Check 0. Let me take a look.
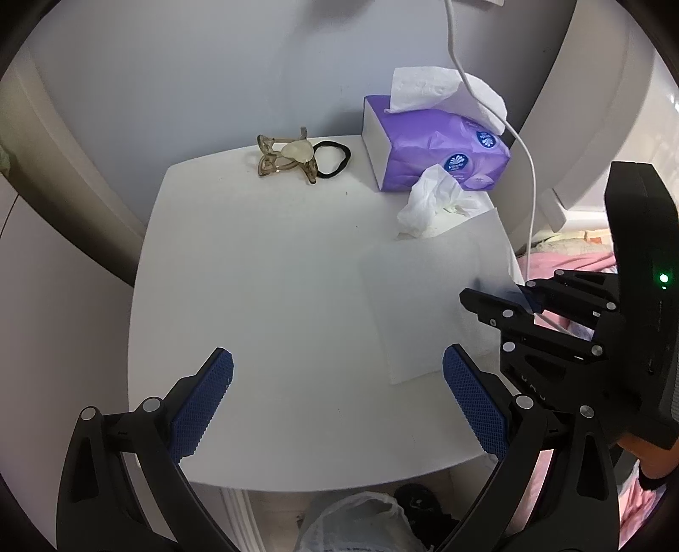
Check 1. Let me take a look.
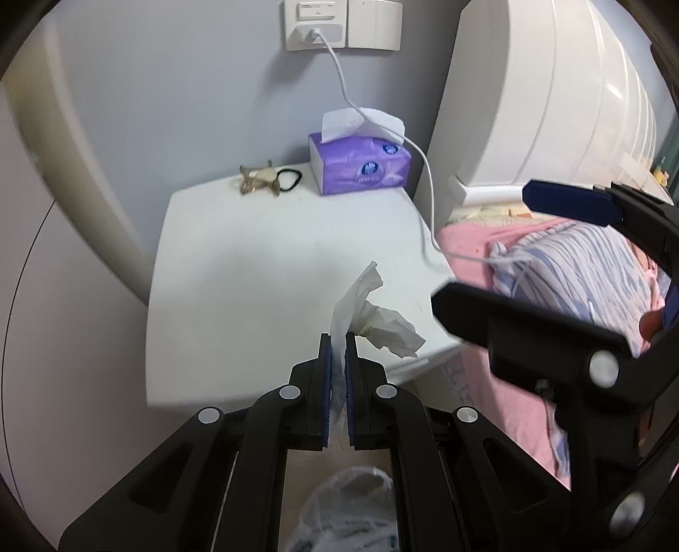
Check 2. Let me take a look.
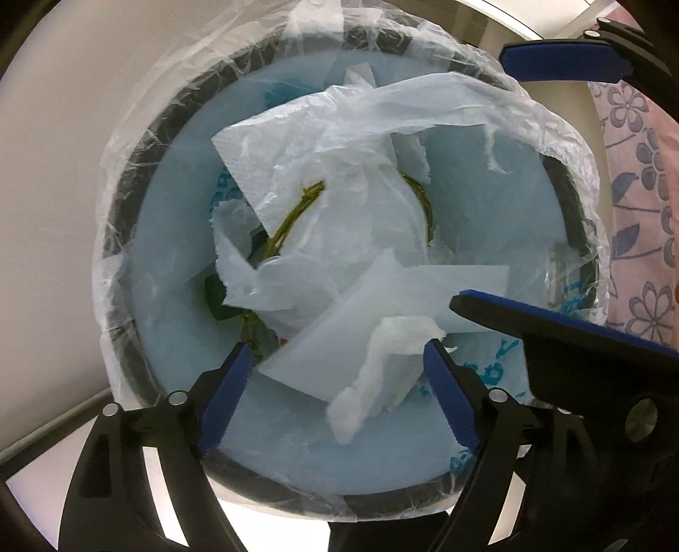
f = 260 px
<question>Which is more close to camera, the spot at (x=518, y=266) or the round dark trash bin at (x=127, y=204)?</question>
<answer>The round dark trash bin at (x=127, y=204).</answer>
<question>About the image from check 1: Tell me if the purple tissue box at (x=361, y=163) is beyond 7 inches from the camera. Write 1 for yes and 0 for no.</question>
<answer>1</answer>
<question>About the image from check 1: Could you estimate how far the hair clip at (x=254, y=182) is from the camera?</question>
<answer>14.0 inches.</answer>
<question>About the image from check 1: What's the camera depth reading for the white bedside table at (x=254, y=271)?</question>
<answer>11.8 inches.</answer>
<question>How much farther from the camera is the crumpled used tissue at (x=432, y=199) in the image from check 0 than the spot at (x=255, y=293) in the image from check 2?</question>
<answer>4.2 inches.</answer>
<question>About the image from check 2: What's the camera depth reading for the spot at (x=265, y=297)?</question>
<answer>4.5 inches.</answer>
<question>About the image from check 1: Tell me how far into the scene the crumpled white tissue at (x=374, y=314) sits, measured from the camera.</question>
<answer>4.9 inches.</answer>
